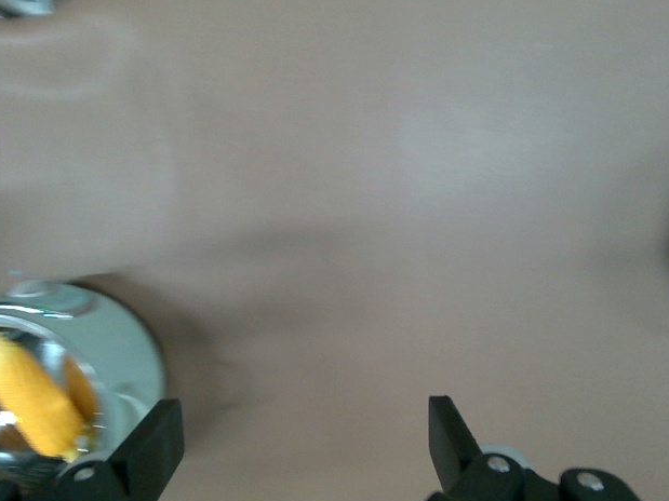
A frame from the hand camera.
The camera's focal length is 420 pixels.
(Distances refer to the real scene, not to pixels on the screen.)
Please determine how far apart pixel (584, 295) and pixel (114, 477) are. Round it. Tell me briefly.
About 53 cm apart.
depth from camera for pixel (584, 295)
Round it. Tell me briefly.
Around 50 cm.
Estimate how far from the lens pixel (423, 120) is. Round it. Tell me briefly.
48 cm or so.
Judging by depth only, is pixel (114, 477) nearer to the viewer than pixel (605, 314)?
yep
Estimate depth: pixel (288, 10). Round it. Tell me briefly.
Depth: 48 cm.
